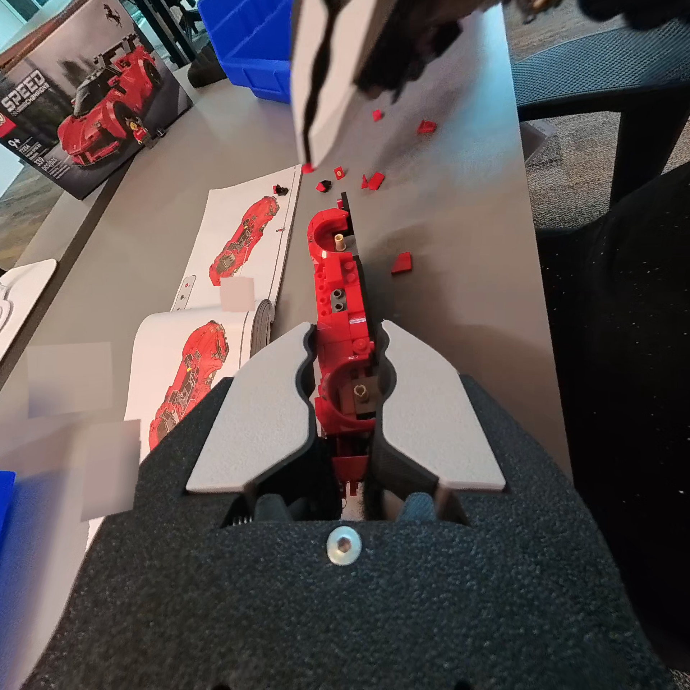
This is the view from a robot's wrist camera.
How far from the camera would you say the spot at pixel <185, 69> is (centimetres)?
The spot at pixel <185, 69> sits about 60 cm away.
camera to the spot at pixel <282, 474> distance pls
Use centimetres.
Estimated at 7 cm.
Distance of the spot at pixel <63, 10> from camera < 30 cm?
No
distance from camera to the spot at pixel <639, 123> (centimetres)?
Maybe 30 cm.
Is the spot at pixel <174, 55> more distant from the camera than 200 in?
No
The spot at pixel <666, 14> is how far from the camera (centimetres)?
Looks like 21 cm.
